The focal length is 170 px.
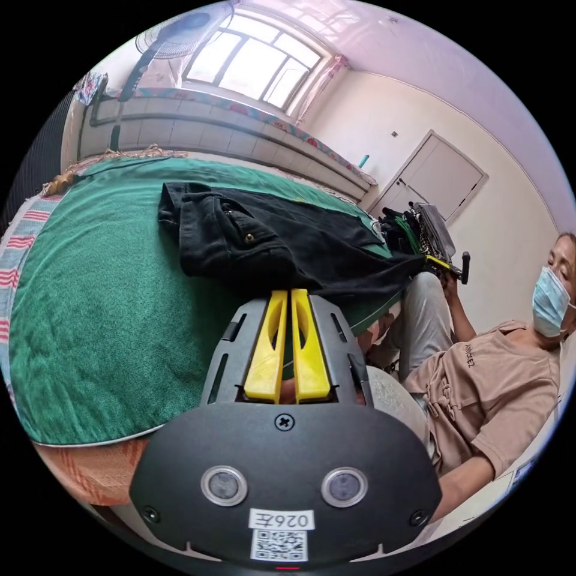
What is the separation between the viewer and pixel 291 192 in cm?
70.0

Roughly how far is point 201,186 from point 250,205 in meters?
0.148

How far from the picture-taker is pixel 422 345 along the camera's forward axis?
466mm

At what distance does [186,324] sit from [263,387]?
172 millimetres

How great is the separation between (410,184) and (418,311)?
2.831 metres

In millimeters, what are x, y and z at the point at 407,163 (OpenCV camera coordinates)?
(1953, -2144, 1897)

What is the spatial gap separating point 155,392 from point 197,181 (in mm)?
592

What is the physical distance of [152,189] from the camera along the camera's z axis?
12.15 inches

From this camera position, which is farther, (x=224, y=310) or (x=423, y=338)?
(x=423, y=338)

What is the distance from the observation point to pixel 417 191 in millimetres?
1982

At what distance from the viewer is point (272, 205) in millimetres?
470

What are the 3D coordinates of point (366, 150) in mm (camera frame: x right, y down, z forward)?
(1409, -2592, 2235)

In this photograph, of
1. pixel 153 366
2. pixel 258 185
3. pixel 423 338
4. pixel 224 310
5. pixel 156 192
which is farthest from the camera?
pixel 258 185

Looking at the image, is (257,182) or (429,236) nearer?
(257,182)

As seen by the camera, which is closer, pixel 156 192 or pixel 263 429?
pixel 263 429

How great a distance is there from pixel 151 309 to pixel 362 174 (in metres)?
3.000

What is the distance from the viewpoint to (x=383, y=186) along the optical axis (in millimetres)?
2334

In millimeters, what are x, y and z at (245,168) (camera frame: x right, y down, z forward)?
(-198, -552, 618)

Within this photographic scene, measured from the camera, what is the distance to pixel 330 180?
1961 millimetres

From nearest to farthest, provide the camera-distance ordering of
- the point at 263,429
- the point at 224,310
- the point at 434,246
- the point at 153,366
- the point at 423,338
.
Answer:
the point at 263,429 → the point at 153,366 → the point at 224,310 → the point at 423,338 → the point at 434,246

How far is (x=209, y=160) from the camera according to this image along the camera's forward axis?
1.773 ft

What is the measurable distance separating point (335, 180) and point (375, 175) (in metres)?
1.080

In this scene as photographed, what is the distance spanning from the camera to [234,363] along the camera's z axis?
2.79 inches
